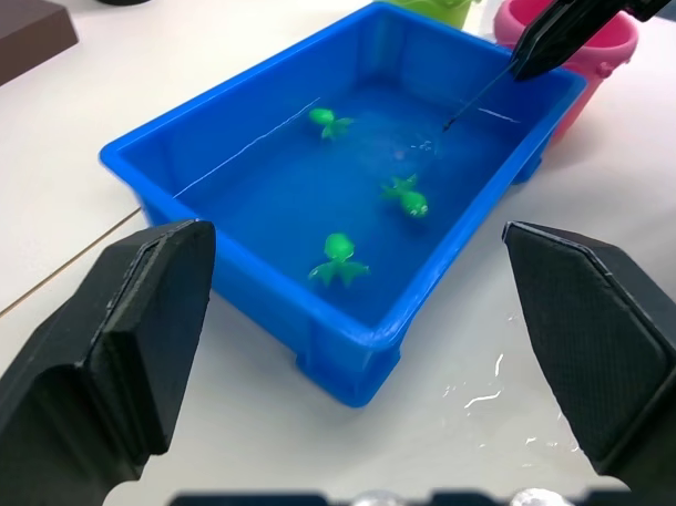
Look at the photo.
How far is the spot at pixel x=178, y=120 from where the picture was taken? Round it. From the lens, the spot at pixel x=178, y=120 is about 25 cm away.
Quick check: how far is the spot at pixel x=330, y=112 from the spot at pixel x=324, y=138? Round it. The direct distance between the spot at pixel x=330, y=112 and the spot at pixel x=324, y=138 works out to 3 cm.
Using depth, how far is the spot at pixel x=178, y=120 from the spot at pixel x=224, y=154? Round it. Measured point to point, the spot at pixel x=178, y=120 and the spot at pixel x=224, y=154 are 5 cm apart.
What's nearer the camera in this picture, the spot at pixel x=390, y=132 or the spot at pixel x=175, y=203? Checking the spot at pixel x=390, y=132 against the spot at pixel x=175, y=203, the one with less depth is the spot at pixel x=175, y=203.
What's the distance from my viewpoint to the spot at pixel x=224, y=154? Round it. From the lens, the spot at pixel x=224, y=154 is about 30 cm away.
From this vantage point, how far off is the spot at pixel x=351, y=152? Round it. Measured from the camera, the spot at pixel x=351, y=152 is 34 cm away.
